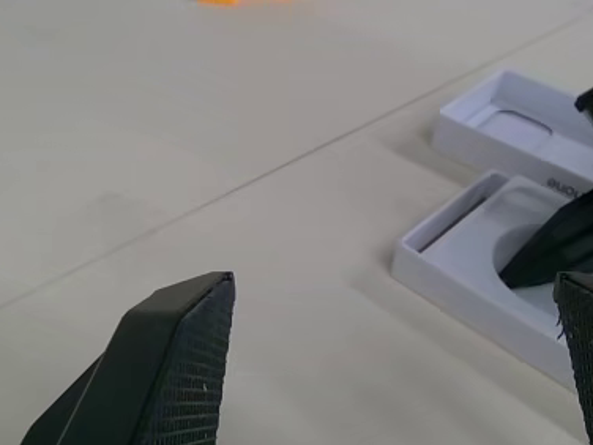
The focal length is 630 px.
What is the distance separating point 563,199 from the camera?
0.320m

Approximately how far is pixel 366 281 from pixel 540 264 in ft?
0.250

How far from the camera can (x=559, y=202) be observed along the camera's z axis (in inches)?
12.59

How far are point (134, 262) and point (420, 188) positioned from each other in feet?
0.492

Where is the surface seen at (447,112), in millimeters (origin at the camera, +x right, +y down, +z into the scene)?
(85, -62, 345)

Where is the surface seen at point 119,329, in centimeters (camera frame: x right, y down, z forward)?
(-2.2, 1.3, 7.8)

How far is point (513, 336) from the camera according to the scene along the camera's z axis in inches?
9.43

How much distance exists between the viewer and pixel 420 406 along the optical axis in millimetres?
221

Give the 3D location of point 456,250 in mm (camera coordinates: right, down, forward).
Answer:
(75, 13, 286)

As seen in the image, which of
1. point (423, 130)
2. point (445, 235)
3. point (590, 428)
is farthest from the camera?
point (423, 130)

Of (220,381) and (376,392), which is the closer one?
(220,381)

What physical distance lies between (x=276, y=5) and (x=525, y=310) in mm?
350

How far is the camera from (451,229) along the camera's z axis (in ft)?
0.978

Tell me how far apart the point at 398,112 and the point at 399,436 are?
0.754 feet

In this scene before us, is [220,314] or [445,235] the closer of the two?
[220,314]

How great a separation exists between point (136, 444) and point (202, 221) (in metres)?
0.233

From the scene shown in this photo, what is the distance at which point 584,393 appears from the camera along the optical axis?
0.090m

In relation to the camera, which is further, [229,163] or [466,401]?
[229,163]

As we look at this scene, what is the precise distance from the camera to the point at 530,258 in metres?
0.265

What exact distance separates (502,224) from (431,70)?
174 mm

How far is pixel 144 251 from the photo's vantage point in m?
0.275

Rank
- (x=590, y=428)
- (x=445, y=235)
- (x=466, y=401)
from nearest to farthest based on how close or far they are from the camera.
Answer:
(x=590, y=428) → (x=466, y=401) → (x=445, y=235)

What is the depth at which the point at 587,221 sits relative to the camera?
25.7 centimetres
